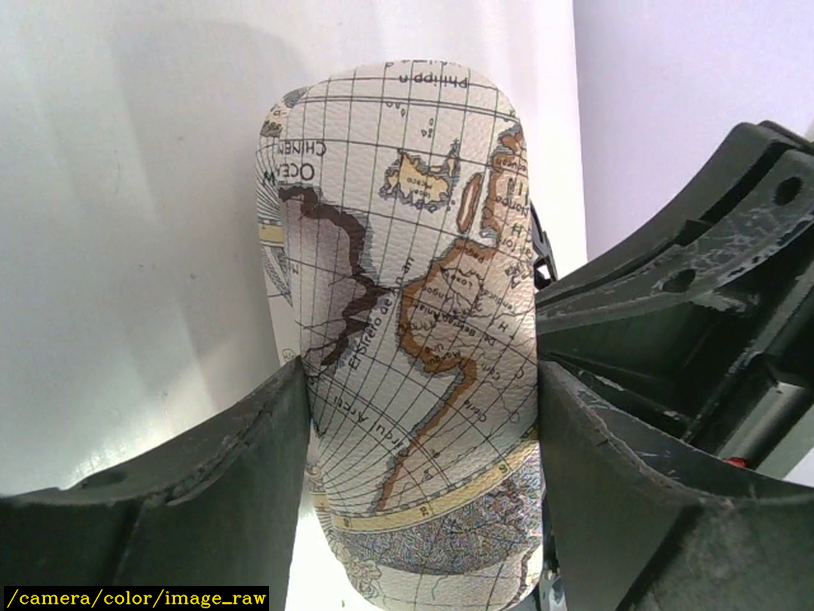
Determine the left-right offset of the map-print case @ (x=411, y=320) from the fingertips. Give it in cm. left 0.3 cm
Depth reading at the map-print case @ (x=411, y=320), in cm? about 12.6 cm
